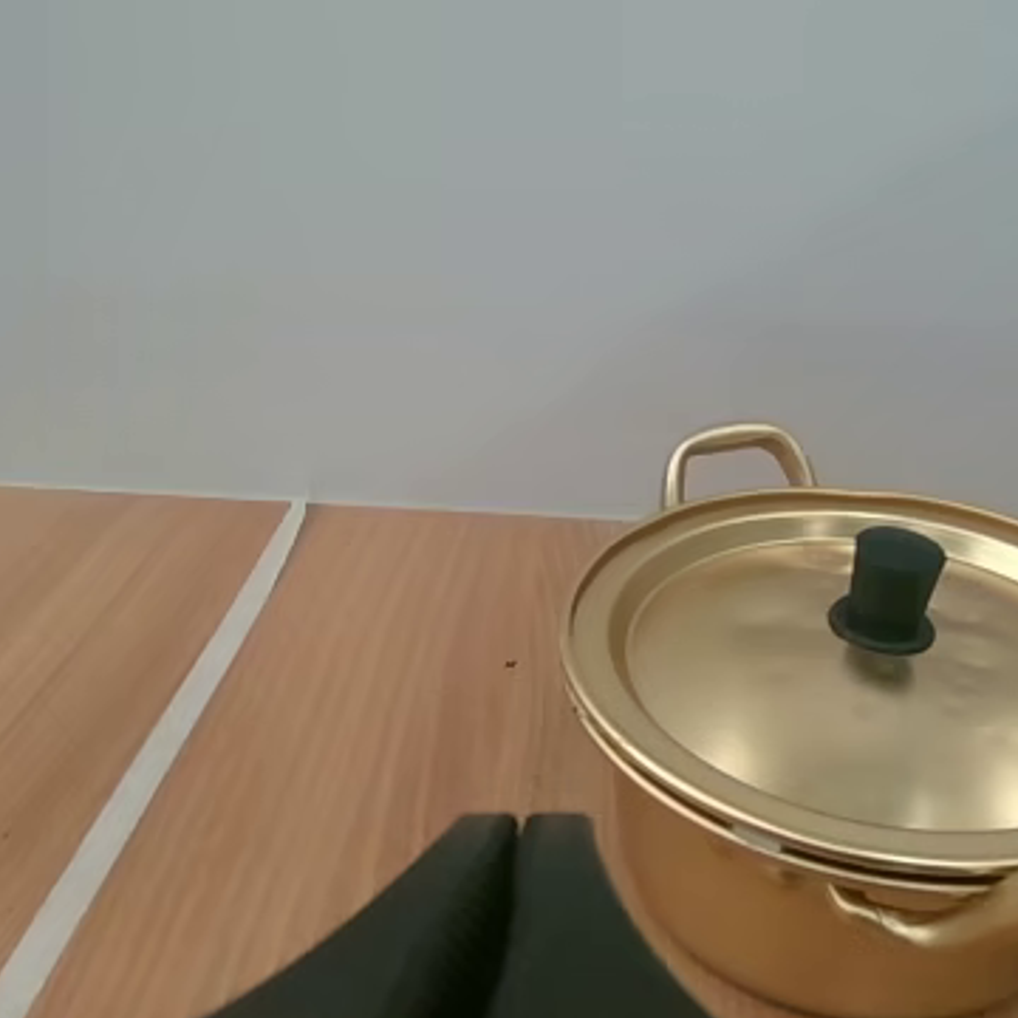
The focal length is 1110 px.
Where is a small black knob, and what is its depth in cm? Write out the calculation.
Position in the image: (883, 617)
Endpoints: (874, 648), (912, 533)
Apparent size = sqrt((912 - 874)^2 + (648 - 533)^2) = 121 px
Actual size: about 3.1 cm
Depth = focal length * actual size / apparent size = 1110 * 3.1 / 121 = 28.4 cm
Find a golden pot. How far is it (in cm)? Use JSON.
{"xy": [914, 733], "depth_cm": 25.3}
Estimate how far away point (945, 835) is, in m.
0.224
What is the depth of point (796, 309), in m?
0.446
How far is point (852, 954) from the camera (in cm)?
24.6
